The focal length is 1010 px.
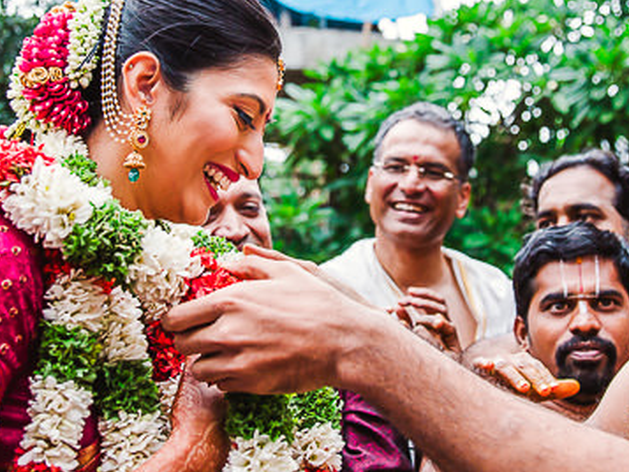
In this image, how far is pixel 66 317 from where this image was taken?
100 inches

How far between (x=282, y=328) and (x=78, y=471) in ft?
2.05

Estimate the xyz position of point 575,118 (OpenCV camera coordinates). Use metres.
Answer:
(1.99, -0.90, 7.59)

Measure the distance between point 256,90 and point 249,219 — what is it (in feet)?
7.99

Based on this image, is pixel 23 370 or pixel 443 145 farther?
pixel 443 145

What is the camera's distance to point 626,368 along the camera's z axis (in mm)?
3401

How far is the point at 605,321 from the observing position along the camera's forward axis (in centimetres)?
460

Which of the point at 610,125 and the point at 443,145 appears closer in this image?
the point at 443,145

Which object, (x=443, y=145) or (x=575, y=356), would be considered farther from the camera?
(x=443, y=145)

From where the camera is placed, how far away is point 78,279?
8.47ft

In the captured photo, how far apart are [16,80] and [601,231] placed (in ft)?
9.51

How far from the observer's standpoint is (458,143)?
6.27m

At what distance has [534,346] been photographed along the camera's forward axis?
4.74 m

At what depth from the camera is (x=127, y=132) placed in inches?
114

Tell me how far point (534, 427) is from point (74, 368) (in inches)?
43.7

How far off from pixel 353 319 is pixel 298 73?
30.1ft

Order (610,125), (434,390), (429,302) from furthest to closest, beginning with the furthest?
1. (610,125)
2. (429,302)
3. (434,390)

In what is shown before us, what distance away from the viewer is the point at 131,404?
268 centimetres

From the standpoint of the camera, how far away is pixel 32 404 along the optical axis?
2.49 metres

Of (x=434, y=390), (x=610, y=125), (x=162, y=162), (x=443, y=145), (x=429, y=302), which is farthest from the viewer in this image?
(x=610, y=125)

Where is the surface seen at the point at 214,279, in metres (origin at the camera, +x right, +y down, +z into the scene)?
(-0.26, 0.11, 2.69)

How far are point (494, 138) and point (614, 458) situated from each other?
19.8 ft

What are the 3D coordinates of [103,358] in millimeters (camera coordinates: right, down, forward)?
(-540, 310, 2657)
